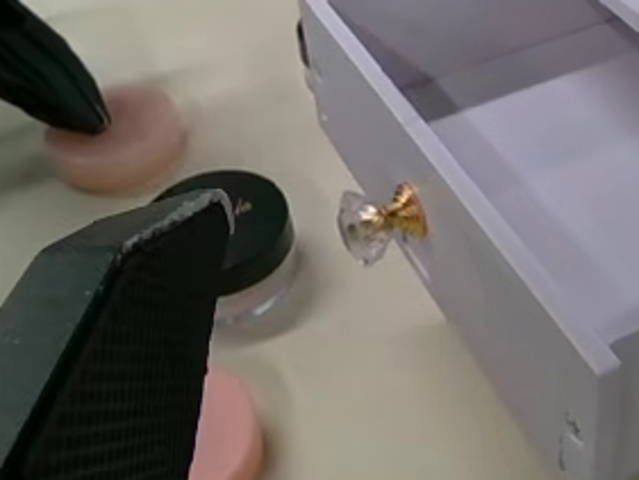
The camera is separated from the spot at pixel (203, 92) by 42 centimeters.
The camera is separated from the spot at pixel (567, 199) by 22 centimeters.
The camera is separated from the spot at pixel (289, 155) by 38 centimeters.
The camera is separated from the spot at pixel (526, 358) by 17 centimeters.
The camera is separated from the spot at pixel (196, 169) by 38 centimeters.
